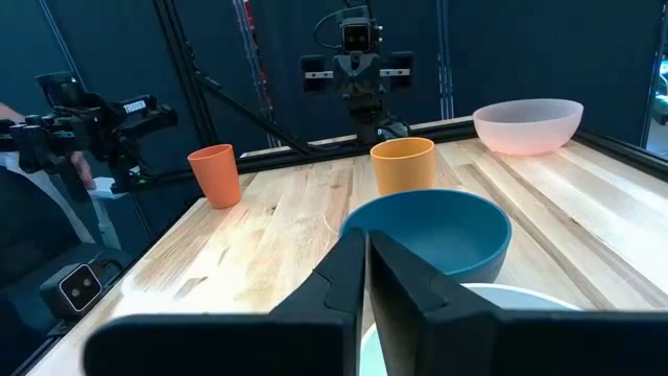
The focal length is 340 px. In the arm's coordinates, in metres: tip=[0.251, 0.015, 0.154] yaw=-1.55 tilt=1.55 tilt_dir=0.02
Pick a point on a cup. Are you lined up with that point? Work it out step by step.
Cup: at (398, 177)
Spot straight below the gripper: below the image
Error right in the image ≈ 0.050 m
Error up in the image ≈ 0.287 m
Image right, in the arm's axes = (cos(yaw), sin(yaw)) = (cos(-1.55), sin(-1.55)) = (0.021, -1.000)
Image up, in the arm's axes = (-sin(yaw), cos(yaw)) = (1.000, 0.021)
Move = error right * image right + error up * image up = 0.050 * (0.021, -1.000) + 0.287 * (1.000, 0.021) = (0.288, -0.044) m
Target = tip + move = (0.251, 0.015) + (0.288, -0.044) = (0.539, -0.029) m
Distance to move = sqrt(0.288^2 + (-0.044)^2) = 0.291 m
Lined up (within 0.02 m)? 0.291 >= 0.02, so no
